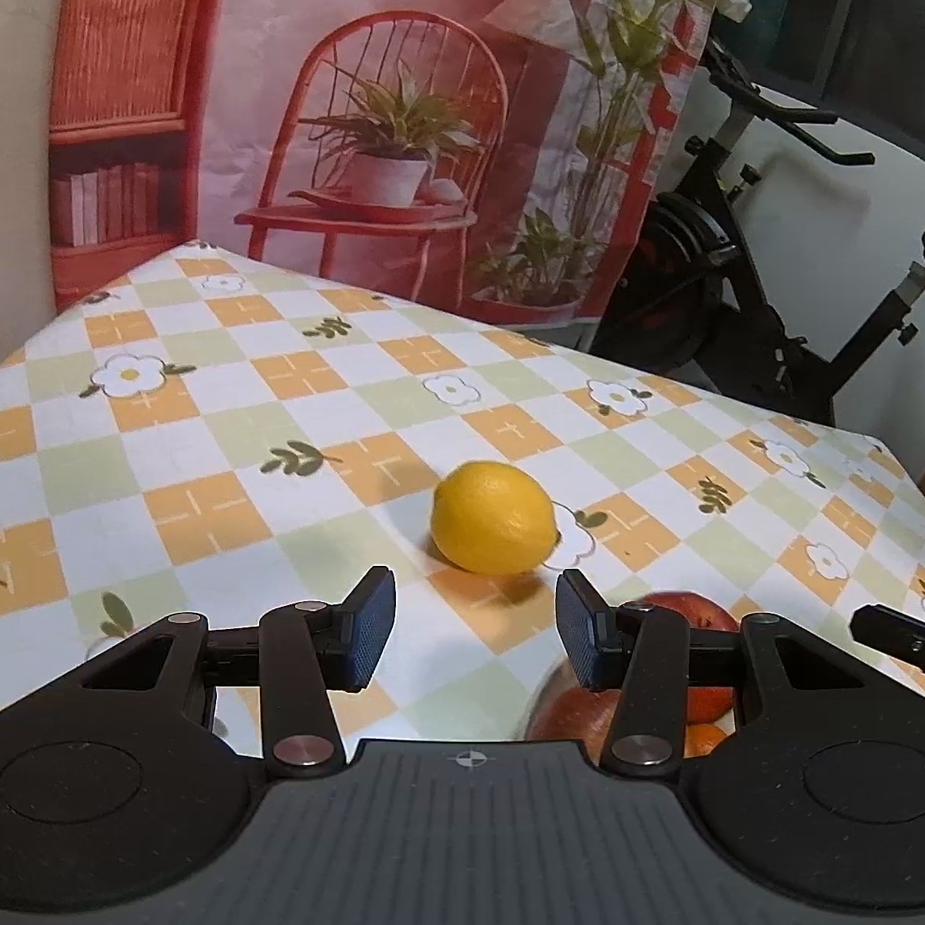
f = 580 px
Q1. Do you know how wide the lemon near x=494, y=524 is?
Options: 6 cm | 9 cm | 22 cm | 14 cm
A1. 6 cm

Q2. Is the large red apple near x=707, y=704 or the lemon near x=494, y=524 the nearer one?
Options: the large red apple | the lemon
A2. the large red apple

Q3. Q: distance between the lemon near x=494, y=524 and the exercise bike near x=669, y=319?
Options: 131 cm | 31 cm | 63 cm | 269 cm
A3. 131 cm

